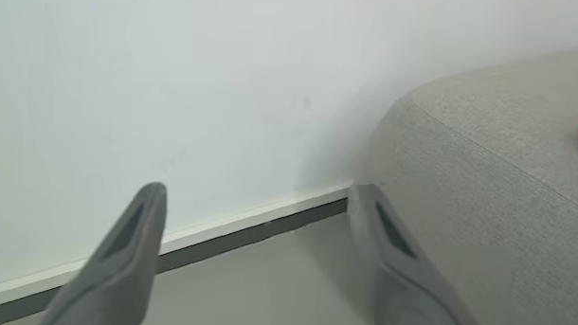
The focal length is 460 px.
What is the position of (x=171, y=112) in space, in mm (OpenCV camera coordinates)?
(-146, -63, 566)

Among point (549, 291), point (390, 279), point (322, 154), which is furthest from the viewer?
point (322, 154)

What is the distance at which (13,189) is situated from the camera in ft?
1.65

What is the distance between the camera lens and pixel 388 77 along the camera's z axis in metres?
0.75

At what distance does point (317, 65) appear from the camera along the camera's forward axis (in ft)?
2.15

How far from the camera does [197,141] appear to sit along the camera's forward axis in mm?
609

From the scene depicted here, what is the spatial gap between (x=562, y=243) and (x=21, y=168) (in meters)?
0.57

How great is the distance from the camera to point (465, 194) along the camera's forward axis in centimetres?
50.7

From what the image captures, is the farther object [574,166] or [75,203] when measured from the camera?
[75,203]

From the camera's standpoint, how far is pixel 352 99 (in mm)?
726

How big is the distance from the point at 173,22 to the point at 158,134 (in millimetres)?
140

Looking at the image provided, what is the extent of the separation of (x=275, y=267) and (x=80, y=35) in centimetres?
45.4

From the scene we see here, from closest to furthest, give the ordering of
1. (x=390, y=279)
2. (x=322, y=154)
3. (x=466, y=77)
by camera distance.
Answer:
1. (x=390, y=279)
2. (x=466, y=77)
3. (x=322, y=154)

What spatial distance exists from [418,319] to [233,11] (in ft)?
1.69

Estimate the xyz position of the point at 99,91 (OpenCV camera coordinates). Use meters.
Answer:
(-0.212, -0.080, 0.503)

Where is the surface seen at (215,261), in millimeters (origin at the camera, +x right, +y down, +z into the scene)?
(-118, 163, 727)

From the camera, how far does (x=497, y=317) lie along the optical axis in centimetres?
48.3

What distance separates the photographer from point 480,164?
1.645 ft

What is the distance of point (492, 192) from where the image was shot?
48.7 cm

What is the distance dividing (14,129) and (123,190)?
0.16m

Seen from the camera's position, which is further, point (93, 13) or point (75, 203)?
point (75, 203)

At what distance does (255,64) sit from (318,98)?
0.13 meters
